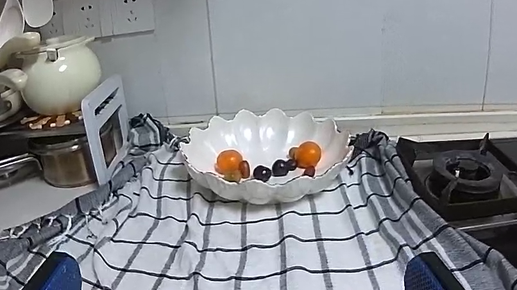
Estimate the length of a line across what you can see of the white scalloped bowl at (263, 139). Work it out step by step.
Real size: about 27.2 cm
Edges: (183, 158), (349, 155)
Size in pixels = sqrt((349 - 183)^2 + (158 - 155)^2) = 166 px
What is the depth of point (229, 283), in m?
0.444
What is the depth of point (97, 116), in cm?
63.7
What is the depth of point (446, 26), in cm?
70.4
